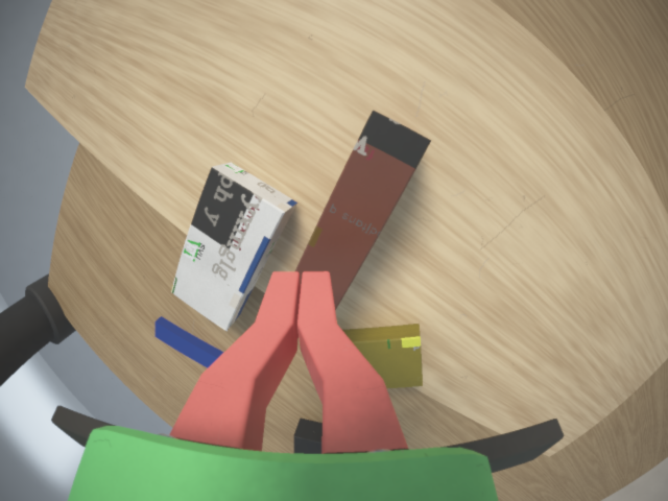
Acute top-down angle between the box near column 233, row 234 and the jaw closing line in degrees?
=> roughly 60°
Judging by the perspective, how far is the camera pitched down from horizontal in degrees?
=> roughly 66°
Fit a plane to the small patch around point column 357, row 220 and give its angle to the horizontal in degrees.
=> roughly 0°
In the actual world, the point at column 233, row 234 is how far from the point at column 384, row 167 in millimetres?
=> roughly 84 mm
